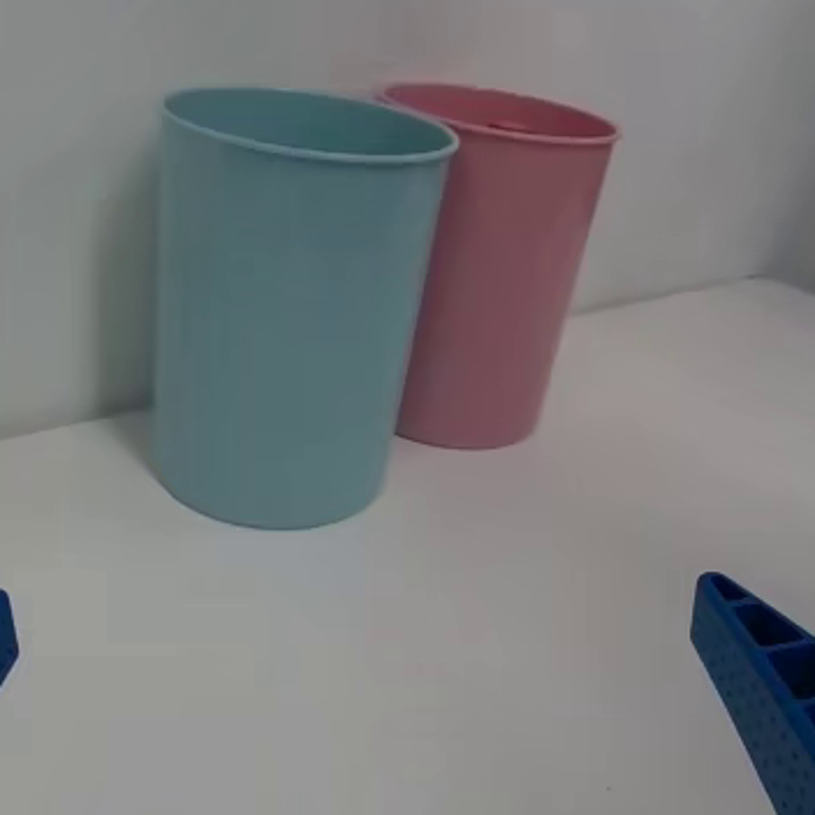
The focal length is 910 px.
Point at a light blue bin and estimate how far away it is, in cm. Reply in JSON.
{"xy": [290, 267], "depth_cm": 45.2}
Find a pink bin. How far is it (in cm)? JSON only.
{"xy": [522, 195], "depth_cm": 55.0}
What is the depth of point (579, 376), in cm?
76.8
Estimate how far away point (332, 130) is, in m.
0.57
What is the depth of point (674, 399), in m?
0.74
